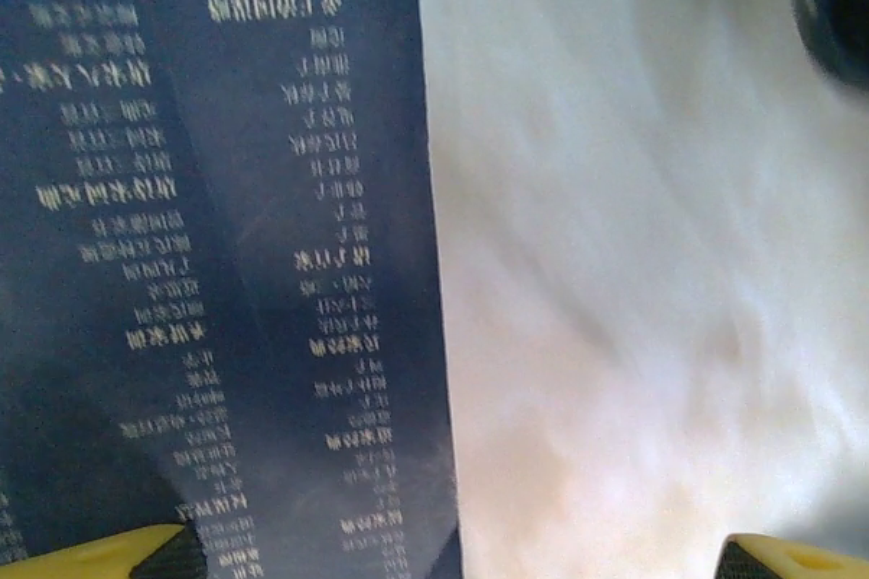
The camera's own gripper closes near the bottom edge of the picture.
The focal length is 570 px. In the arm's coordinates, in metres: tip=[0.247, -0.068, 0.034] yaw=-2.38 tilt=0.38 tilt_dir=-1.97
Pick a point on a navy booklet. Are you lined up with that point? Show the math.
Navy booklet: pixel (223, 318)
Spot straight below the gripper: (420, 493)
Offset right in the picture ≈ -0.033 m
Offset up in the picture ≈ 0.038 m
Picture right, in the arm's axes = (cos(yaw), sin(yaw)) = (cos(-2.38), sin(-2.38)) = (-0.724, -0.690)
Picture up, in the arm's axes = (-sin(yaw), cos(yaw)) = (0.690, -0.724)
Move = offset right * picture right + offset up * picture up = -0.033 * (-0.724, -0.690) + 0.038 * (0.690, -0.724) = (0.050, -0.005) m
New position = tip + move = (0.247, -0.068) + (0.050, -0.005) = (0.297, -0.073) m
Distance to move = sqrt(0.050^2 + (-0.005)^2) = 0.050 m
Lined up (within 0.02 m)? 0.050 >= 0.02, so no
